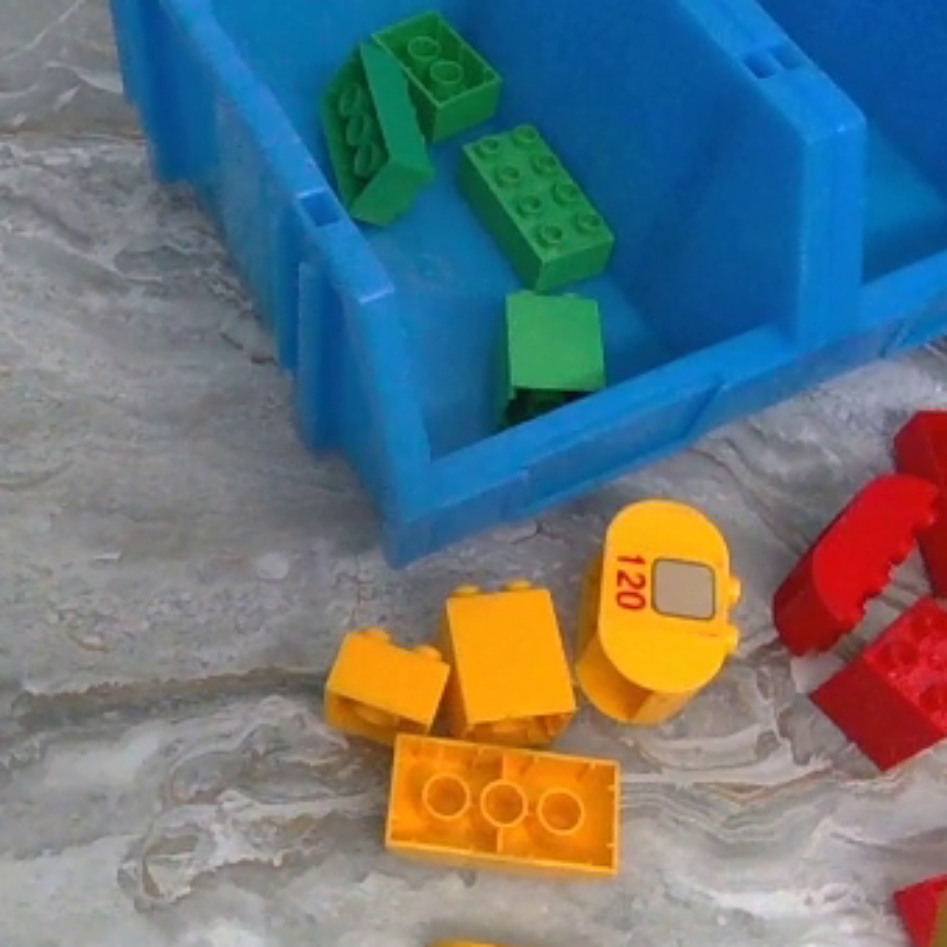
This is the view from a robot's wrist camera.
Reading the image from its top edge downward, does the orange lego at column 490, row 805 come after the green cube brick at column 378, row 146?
yes

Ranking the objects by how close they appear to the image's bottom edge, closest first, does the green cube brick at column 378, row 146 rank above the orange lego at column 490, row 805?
no

